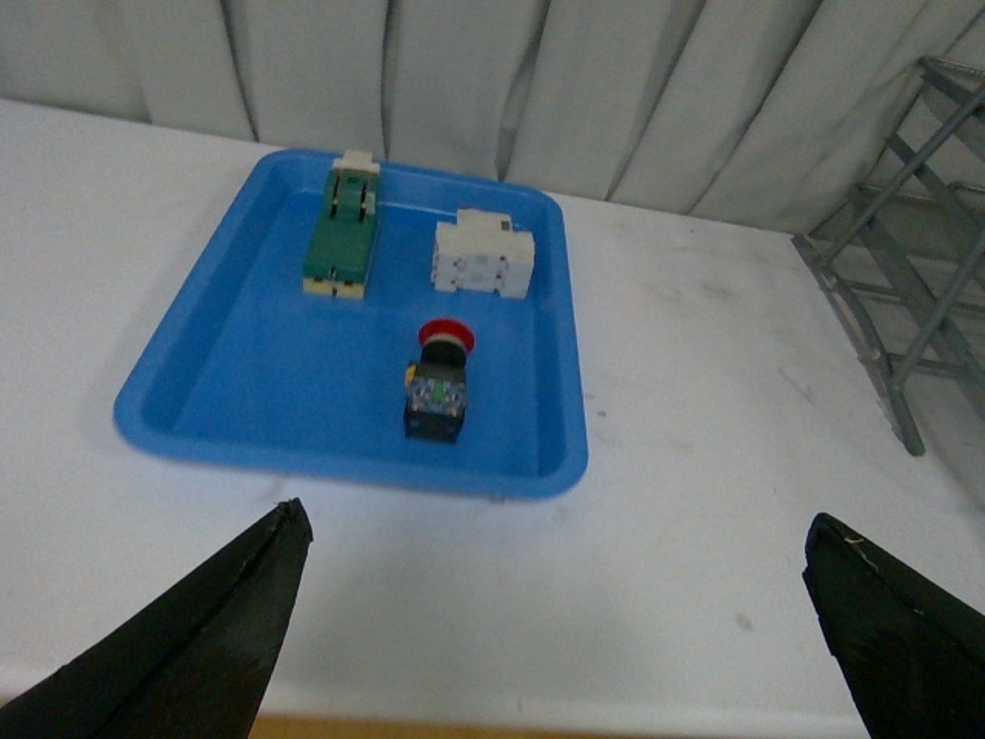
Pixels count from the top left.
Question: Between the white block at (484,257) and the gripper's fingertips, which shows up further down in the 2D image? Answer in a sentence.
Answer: The gripper's fingertips are further down in the 2D image.

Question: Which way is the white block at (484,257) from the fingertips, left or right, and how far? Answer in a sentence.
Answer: The horizontal offset in the image from the tool tip to the white block at (484,257) is 14 mm left.

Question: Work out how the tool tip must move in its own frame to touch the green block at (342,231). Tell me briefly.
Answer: Move 120 mm left, 65 mm down and 375 mm forward.

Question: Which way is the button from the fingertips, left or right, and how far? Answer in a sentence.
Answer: The horizontal offset in the image from the tool tip to the button is 40 mm left.

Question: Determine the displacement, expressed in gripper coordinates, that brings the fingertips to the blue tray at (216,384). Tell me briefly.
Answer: Move 180 mm left, 125 mm down and 252 mm forward.

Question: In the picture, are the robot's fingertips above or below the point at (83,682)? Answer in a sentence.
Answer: In the picture, the robot's fingertips are above the point at (83,682).

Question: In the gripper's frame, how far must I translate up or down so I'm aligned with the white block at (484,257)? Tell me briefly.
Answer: You'd move 83 mm down.

